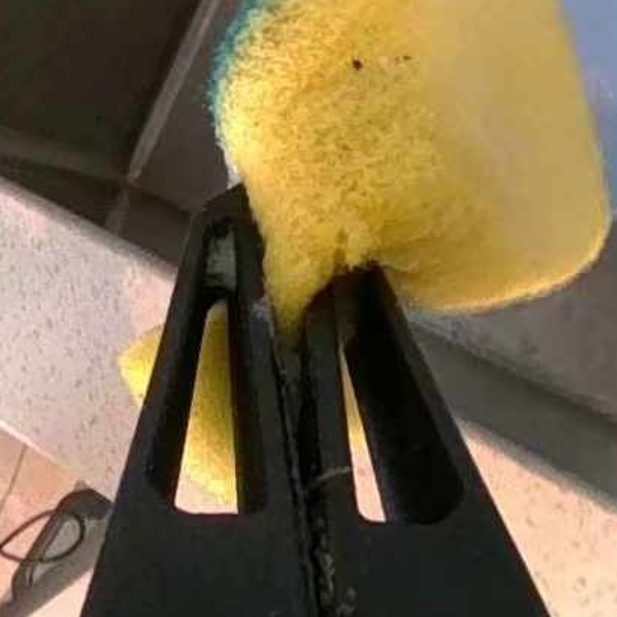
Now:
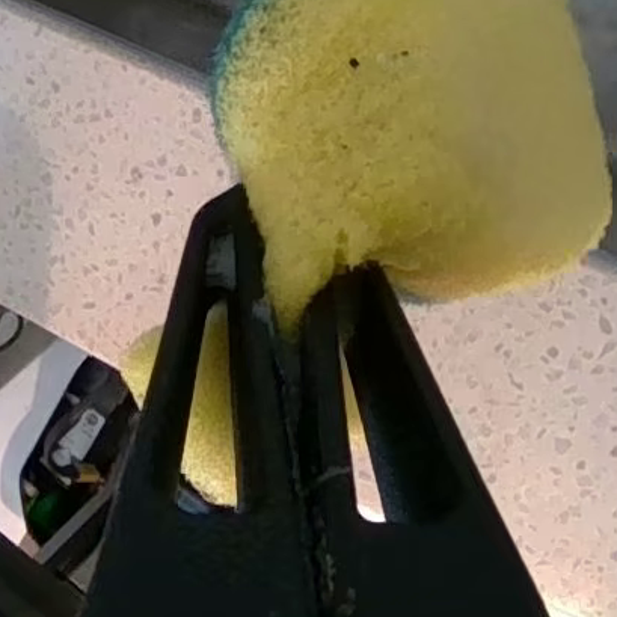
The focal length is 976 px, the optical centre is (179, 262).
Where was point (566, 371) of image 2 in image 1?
[593, 599]
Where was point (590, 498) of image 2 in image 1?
out of view
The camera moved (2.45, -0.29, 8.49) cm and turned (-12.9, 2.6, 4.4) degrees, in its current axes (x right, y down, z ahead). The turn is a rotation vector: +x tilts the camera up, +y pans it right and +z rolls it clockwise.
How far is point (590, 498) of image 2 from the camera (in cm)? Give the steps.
Match in image 1: out of view, so can't triangulate
Depth ≈ 28.1 cm
